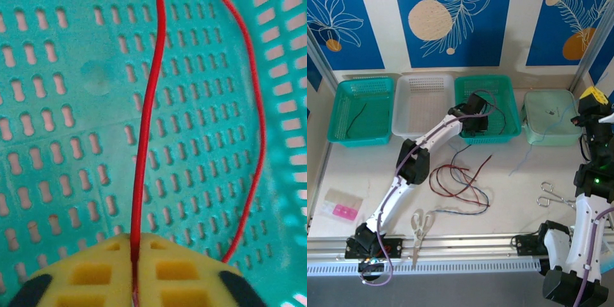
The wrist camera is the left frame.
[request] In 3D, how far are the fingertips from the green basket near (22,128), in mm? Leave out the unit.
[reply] 68
